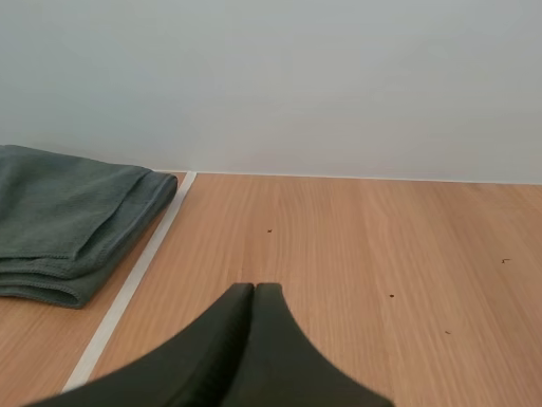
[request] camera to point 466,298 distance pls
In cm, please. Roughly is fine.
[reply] 31
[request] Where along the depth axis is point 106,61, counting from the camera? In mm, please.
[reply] 440
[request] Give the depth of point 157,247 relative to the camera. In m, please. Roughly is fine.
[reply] 0.38
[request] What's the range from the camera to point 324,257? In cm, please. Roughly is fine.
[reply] 36
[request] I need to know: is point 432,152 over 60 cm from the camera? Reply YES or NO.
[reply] NO
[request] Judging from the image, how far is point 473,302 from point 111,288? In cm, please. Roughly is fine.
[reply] 29
